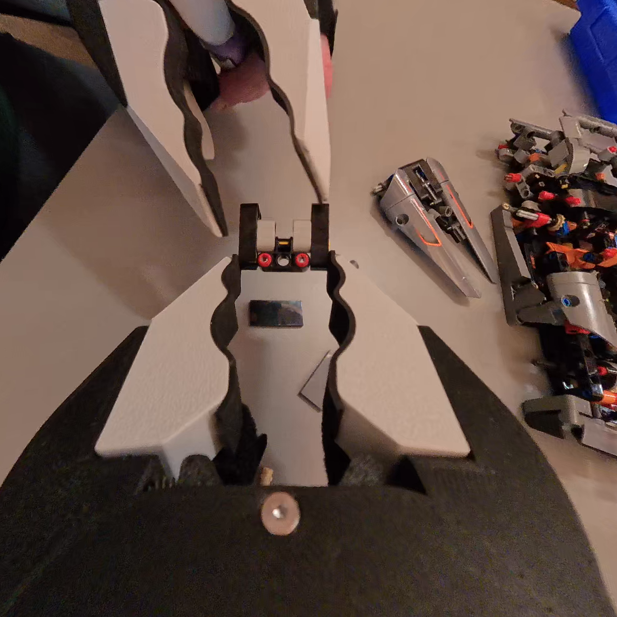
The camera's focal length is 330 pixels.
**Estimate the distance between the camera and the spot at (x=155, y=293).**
0.182m

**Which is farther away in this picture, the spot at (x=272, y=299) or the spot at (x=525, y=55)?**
the spot at (x=525, y=55)

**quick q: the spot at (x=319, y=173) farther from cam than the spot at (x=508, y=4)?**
no

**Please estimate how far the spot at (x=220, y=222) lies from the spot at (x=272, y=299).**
0.073m

